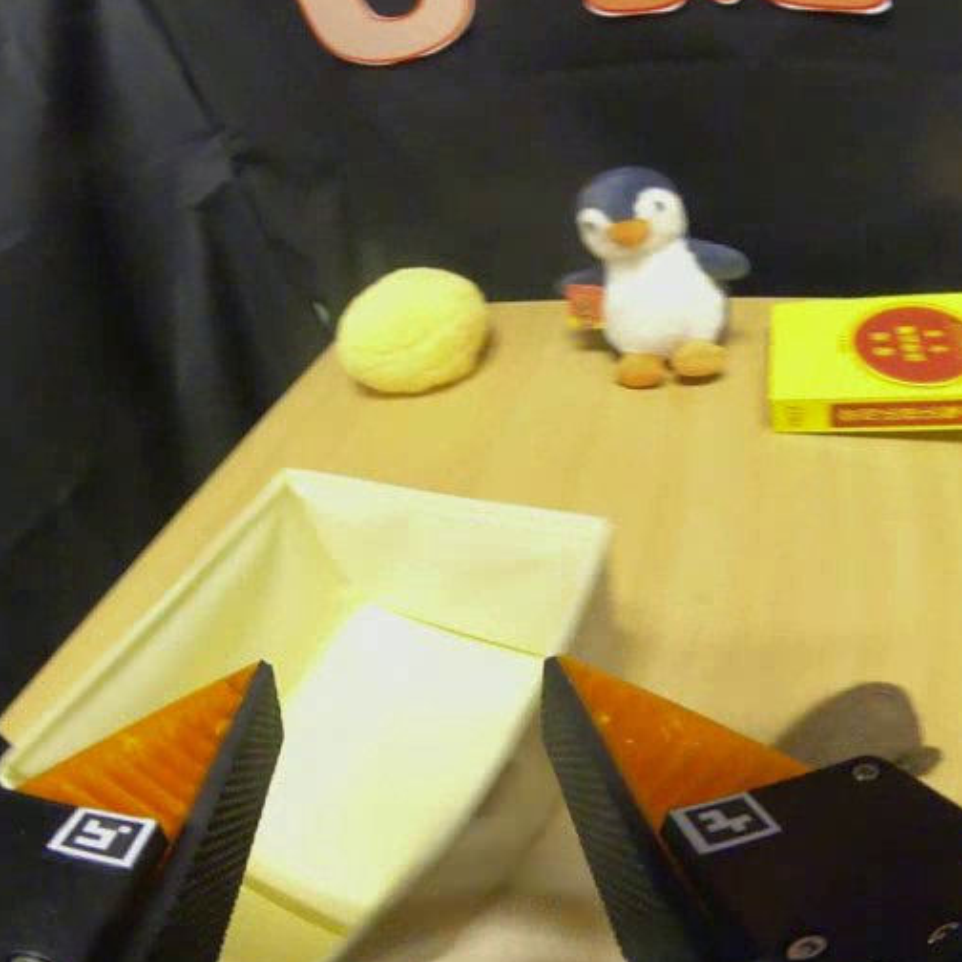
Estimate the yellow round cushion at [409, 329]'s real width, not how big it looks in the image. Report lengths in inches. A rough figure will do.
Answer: Approximately 6 inches.
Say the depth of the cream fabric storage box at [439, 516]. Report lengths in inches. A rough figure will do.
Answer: Approximately 11 inches.
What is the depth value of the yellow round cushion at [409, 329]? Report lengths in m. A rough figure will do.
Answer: Approximately 0.61 metres.
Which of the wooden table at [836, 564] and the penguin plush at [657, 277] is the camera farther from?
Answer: The penguin plush.
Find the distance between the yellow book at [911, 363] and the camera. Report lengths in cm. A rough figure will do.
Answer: Approximately 38 centimetres.
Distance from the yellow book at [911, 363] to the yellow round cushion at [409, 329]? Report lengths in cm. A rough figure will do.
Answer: Approximately 47 centimetres.
